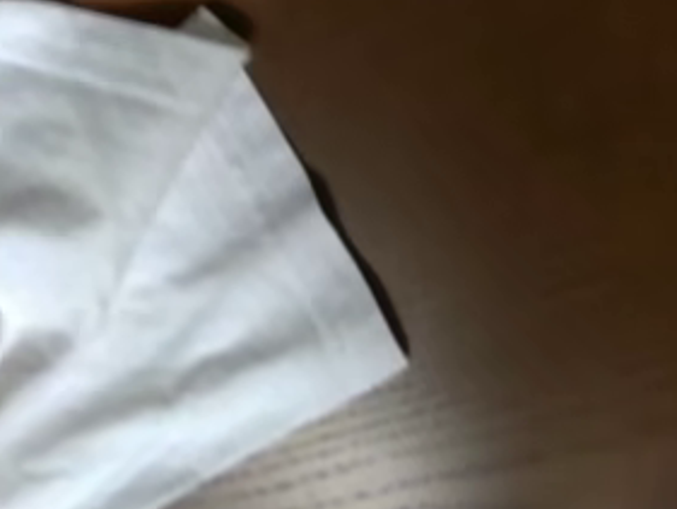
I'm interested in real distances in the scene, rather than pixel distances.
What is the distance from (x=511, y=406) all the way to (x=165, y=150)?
132mm

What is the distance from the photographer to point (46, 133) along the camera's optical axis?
21.5cm

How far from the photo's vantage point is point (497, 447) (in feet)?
0.835

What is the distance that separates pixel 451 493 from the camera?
0.259 m

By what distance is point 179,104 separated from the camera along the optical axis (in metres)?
0.215

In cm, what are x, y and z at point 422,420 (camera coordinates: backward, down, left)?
(-25.2, 5.2, -2.6)

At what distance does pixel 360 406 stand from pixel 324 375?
1.9 centimetres

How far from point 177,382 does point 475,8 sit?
142mm

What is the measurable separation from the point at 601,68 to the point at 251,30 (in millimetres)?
99

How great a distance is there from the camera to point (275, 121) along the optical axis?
0.225 metres

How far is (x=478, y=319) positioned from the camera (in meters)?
0.242

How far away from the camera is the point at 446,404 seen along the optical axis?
250 millimetres

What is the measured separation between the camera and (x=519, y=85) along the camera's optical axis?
0.222 m

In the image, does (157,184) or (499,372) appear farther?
(499,372)

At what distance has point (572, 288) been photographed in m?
0.240

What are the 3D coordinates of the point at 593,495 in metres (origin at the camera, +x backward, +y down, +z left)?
(-0.259, 0.077, -0.082)

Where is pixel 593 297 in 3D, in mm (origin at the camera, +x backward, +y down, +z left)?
(-240, 13, -77)

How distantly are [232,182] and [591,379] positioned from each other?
126mm

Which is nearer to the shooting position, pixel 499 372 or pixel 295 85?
pixel 295 85

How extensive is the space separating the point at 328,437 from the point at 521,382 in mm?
63
